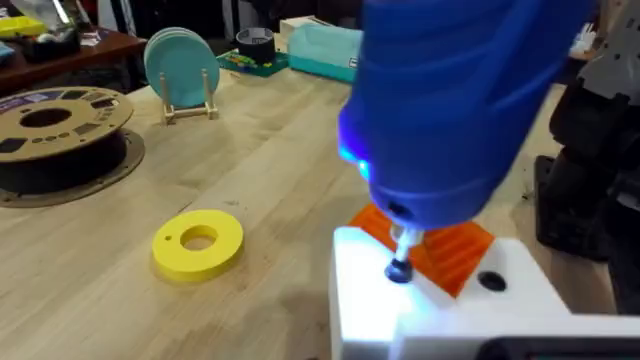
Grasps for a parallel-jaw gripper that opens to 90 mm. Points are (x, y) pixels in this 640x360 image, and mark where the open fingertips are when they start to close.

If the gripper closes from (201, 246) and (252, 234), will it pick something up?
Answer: Yes

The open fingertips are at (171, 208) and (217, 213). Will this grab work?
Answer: No

